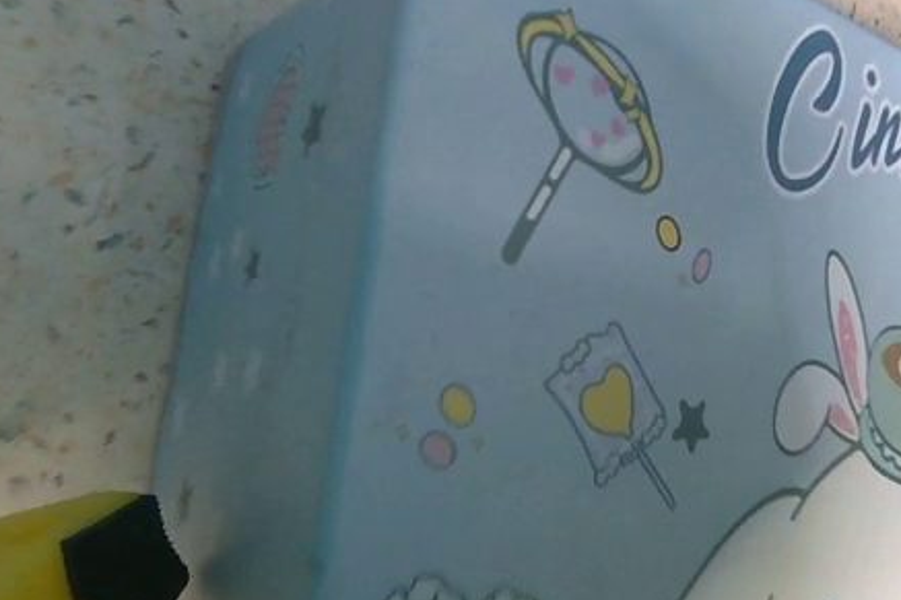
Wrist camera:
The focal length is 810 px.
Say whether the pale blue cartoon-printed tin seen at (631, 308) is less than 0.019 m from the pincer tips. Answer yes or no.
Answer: no
